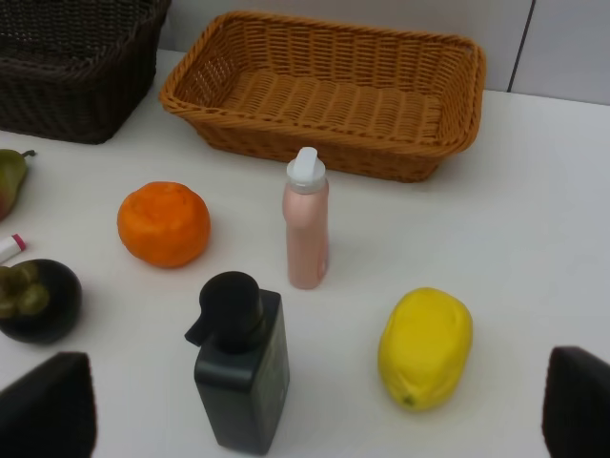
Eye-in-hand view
[request] To get the oval yellow lemon near (426,348) over to the slim pink bottle near (307,235), would it have to go right or left in the image?
[reply] left
[request] Given that the orange-tan wicker basket near (420,157) won't move, must the slim pink bottle near (307,235) go left or right to reach it?
[reply] right
[request] What is the depth of the orange-tan wicker basket near (420,157) relative to the tall dark green pump bottle near (244,382), as seen from the camera: farther or closer?
[reply] farther
[request] To get to the tall dark green pump bottle near (244,382), must the orange-tan wicker basket near (420,157) move right or left in the picture?
[reply] left
[request] To get the slim pink bottle near (307,235) to the tall dark green pump bottle near (244,382), which way does it have to go in the frame: down or up?
[reply] down
